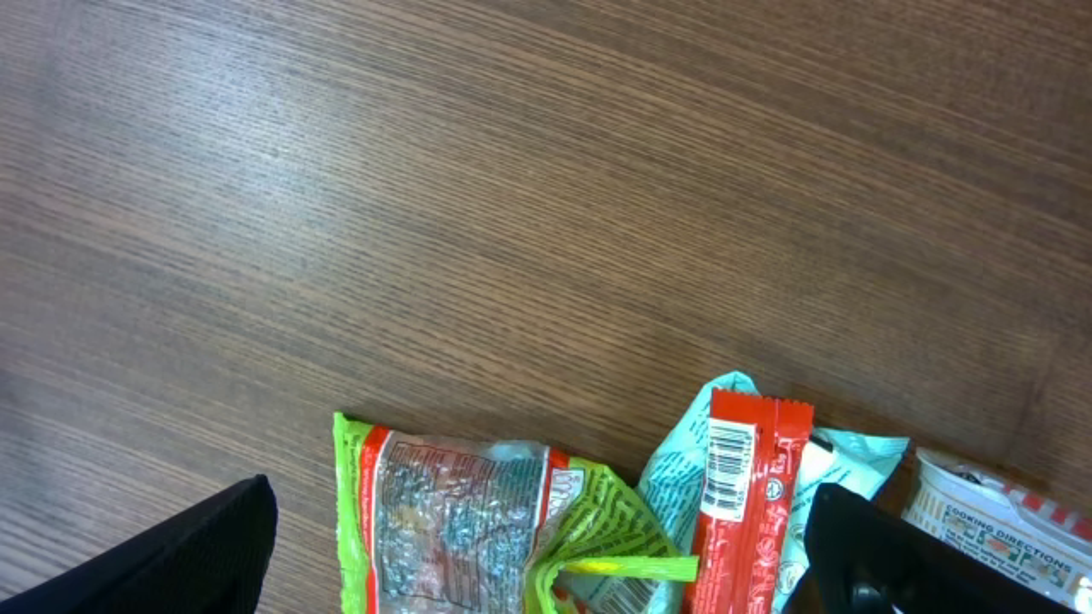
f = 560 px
Between the claim that the pale green packet at pixel column 471, row 517 is further left than the barcode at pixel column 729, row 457 and the claim that the barcode is further left than the pale green packet at pixel column 471, row 517, which is correct, the first claim or the second claim?
=> the first claim
To slide the barcode away from the pale green packet at pixel column 471, row 517, which way do I push it, left or right, from the camera's view?
=> right
